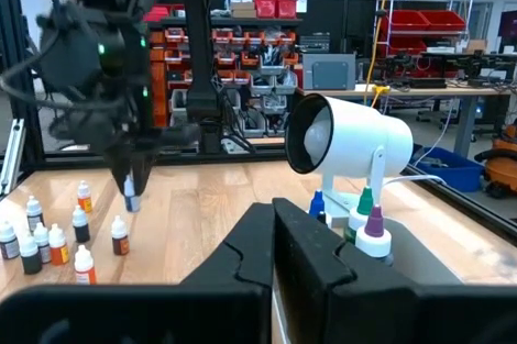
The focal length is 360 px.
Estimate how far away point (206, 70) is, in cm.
67.6
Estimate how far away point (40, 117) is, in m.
0.70
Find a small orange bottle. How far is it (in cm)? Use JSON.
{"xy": [57, 241], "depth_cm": 40.9}
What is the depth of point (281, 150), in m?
0.79
